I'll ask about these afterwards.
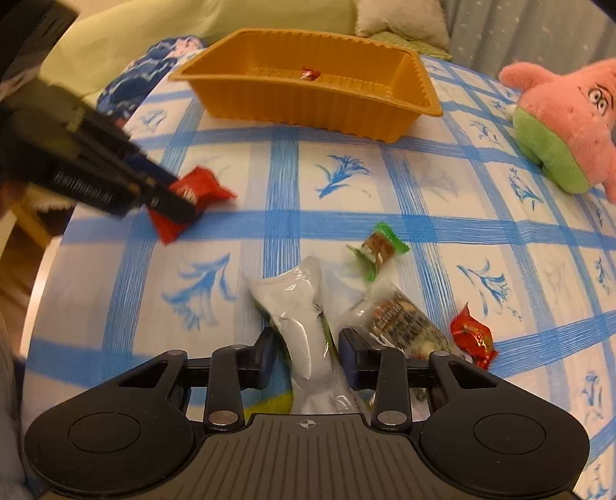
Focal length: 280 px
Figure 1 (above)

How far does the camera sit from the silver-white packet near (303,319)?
13.7 centimetres

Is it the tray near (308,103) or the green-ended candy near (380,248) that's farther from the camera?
The tray

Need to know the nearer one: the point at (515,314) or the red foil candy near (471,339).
The red foil candy near (471,339)

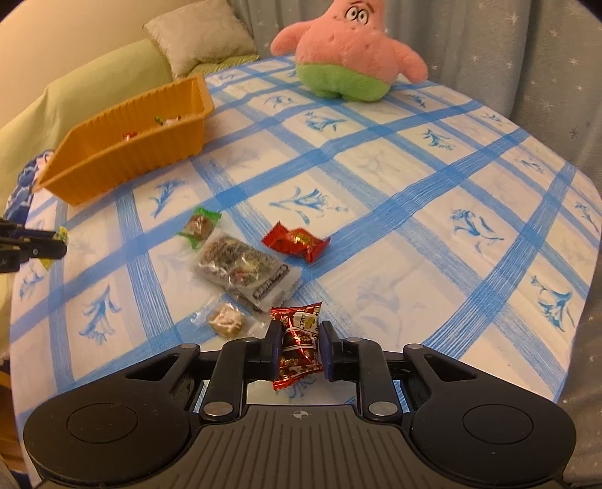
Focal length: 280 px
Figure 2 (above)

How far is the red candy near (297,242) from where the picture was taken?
21.6 centimetres

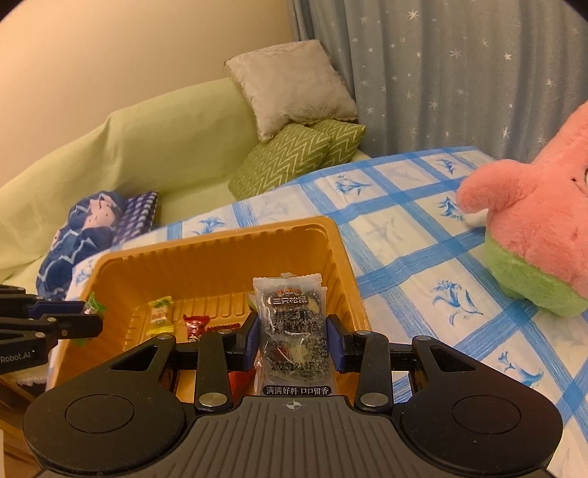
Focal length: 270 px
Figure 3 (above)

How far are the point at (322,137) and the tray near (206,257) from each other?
66.1 centimetres

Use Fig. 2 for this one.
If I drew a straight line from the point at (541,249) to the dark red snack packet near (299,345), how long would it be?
27.0 centimetres

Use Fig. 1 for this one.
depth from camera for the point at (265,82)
21.9 centimetres

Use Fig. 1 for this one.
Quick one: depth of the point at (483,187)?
25.9 centimetres

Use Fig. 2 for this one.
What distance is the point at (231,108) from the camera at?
42.1 centimetres

